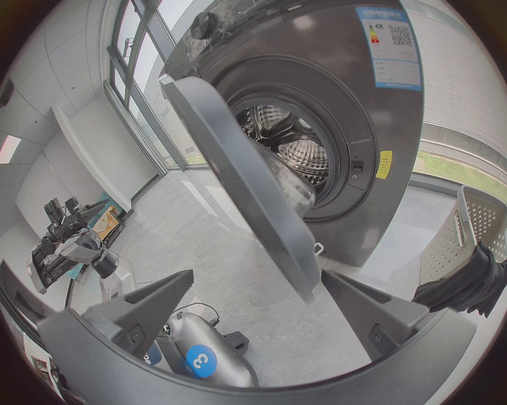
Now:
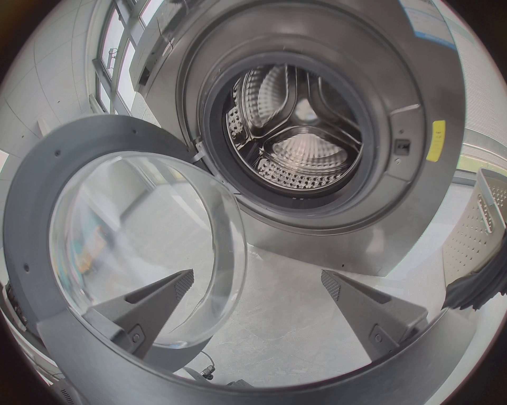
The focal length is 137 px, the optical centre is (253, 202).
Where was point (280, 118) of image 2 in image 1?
[285, 124]
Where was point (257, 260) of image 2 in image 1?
[256, 243]
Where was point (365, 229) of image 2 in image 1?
[337, 223]
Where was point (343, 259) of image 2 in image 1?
[325, 246]
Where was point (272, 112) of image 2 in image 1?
[279, 119]
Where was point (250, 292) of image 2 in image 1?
[248, 267]
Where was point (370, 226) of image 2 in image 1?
[340, 220]
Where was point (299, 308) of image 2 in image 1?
[286, 284]
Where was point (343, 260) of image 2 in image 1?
[324, 248]
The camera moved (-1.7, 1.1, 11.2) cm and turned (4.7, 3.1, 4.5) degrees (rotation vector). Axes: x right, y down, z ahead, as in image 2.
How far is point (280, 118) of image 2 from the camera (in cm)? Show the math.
In image 1: (285, 124)
Lens distortion: too large to triangulate
Estimated depth: about 43.9 cm
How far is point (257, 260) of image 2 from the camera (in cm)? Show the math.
In image 1: (256, 243)
Lens distortion: small
Corrected for the turn = (256, 243) rotated by (-4.7, -3.1, -4.5) degrees = (252, 255)
Disparity in x = 252 - 257 = -5 px, too small to triangulate
Estimated depth: about 60.0 cm
